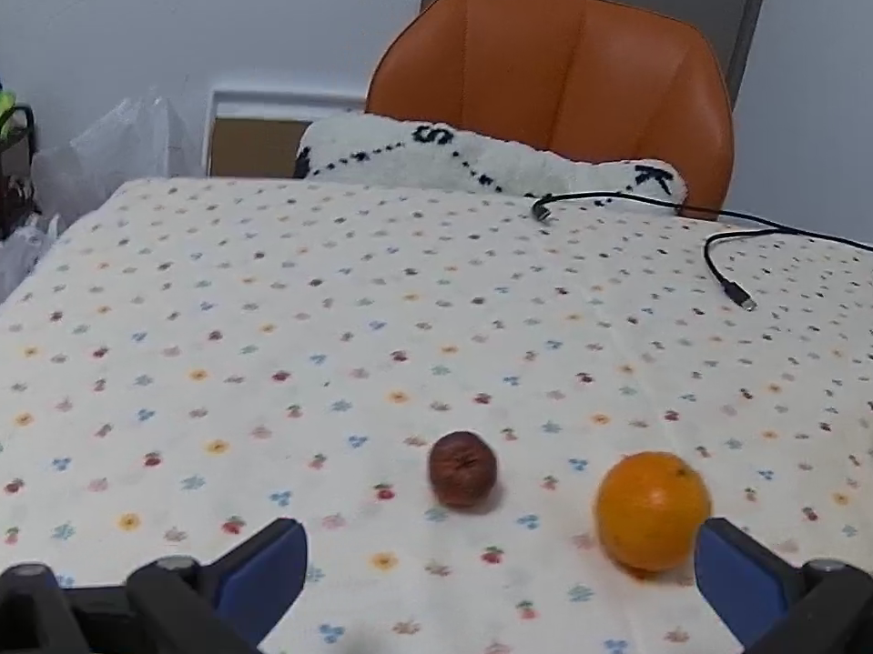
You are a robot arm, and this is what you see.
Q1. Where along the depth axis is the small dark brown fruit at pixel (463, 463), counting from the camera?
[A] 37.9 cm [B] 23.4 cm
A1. [B]

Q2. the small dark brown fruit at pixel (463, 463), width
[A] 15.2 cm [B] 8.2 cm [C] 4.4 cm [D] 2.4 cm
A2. [D]

